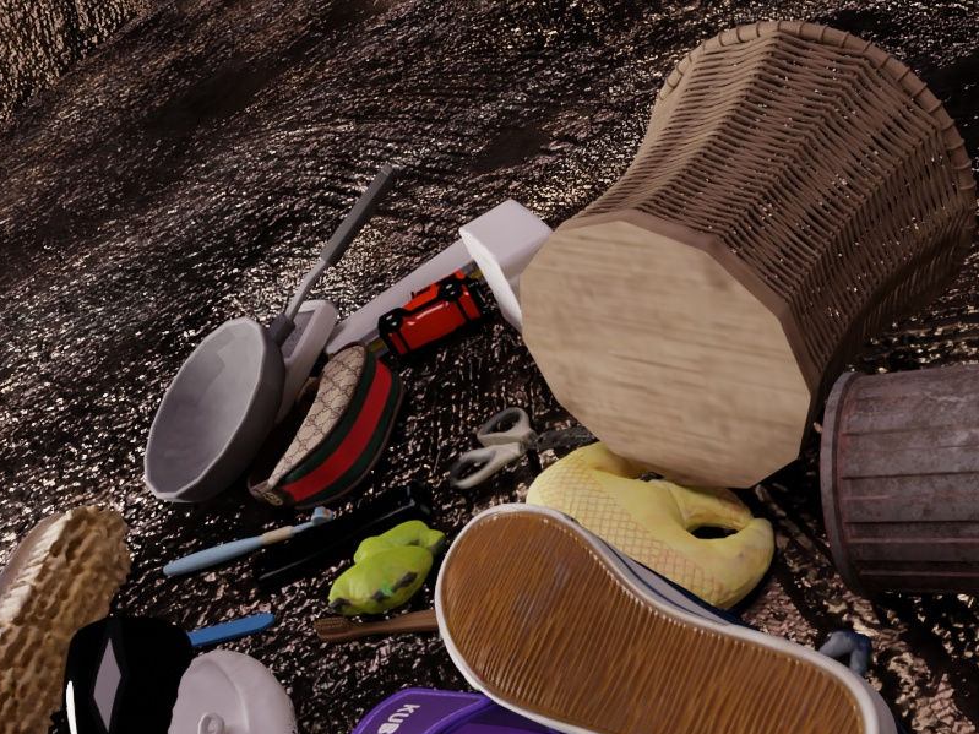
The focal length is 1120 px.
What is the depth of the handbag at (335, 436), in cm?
95.4
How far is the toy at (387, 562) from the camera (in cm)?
78.9
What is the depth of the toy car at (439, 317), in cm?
100.6
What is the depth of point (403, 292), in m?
1.048
